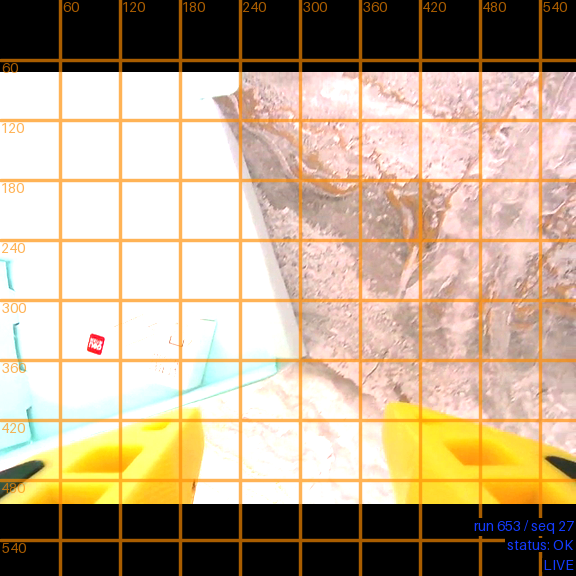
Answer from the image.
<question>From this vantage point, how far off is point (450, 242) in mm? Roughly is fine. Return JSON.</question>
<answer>{"answer_mm": 142}</answer>
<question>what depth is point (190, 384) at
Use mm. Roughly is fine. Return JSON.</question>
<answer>{"answer_mm": 145}</answer>
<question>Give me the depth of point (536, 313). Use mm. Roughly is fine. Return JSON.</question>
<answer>{"answer_mm": 131}</answer>
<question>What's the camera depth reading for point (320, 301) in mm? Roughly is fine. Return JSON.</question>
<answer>{"answer_mm": 152}</answer>
